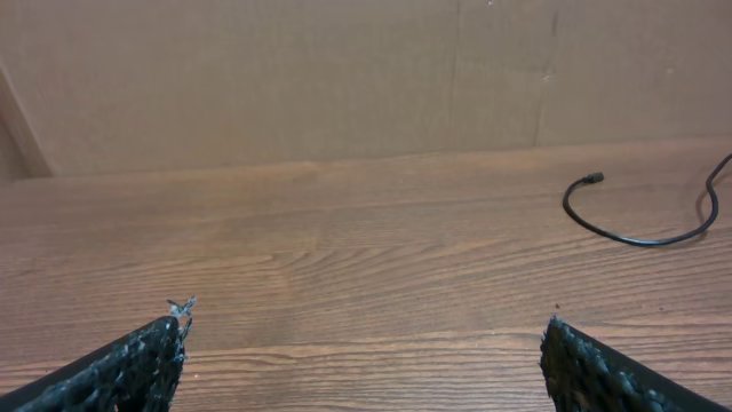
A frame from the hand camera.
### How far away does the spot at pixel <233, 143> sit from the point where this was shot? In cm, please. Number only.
60.6

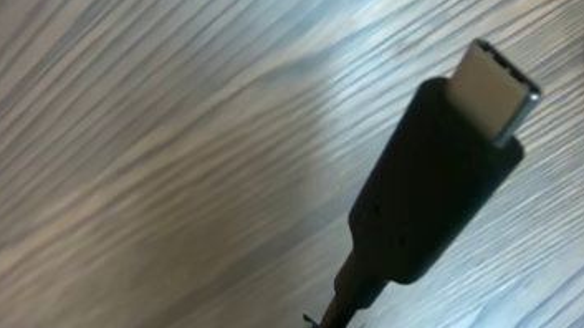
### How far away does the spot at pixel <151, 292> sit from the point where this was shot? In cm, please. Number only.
26.9

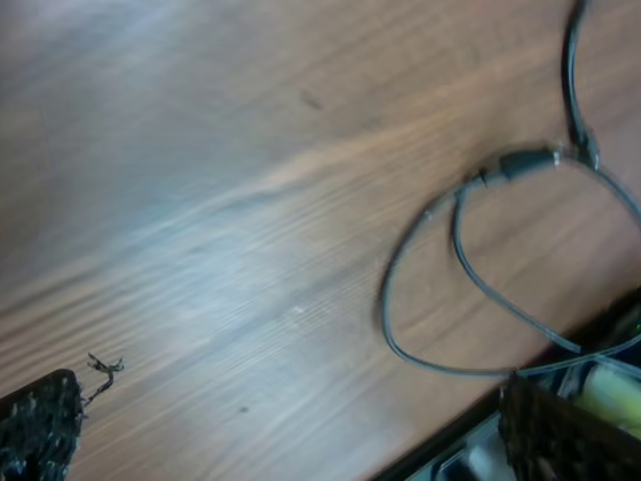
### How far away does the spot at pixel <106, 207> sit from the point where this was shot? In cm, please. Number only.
14.0

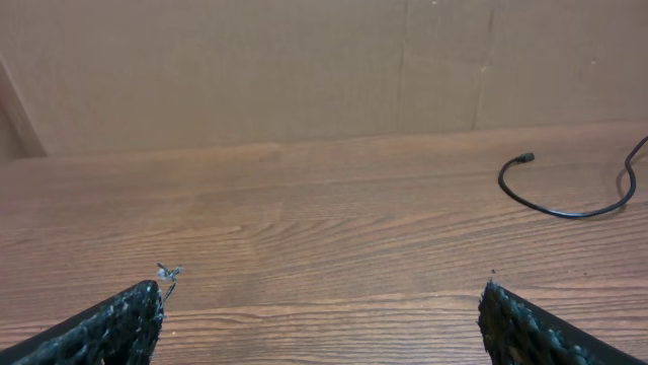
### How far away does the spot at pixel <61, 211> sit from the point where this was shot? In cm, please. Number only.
45.3

